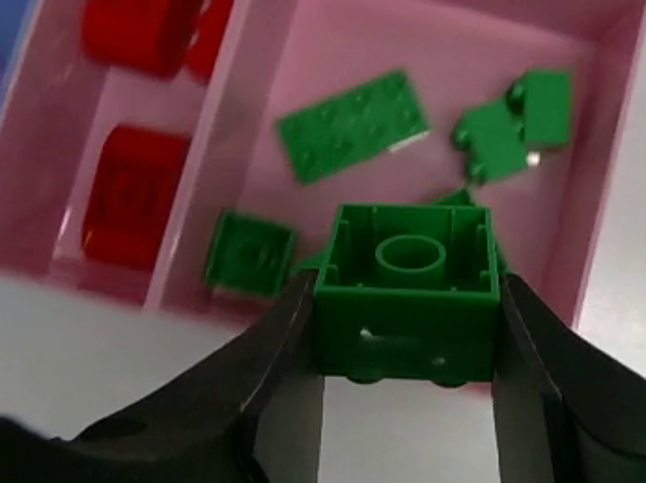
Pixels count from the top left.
Work out how far the point at (x=495, y=265) is from the camera's viewpoint. Roughly is fine.
Answer:
approximately 14 cm
In terms of depth, which comes first from the camera: the point at (x=327, y=144) or the green brick at (x=409, y=276)?
Answer:
the green brick at (x=409, y=276)
Report the depth value at the point at (x=488, y=360). Roughly is fine.
Answer:
approximately 13 cm
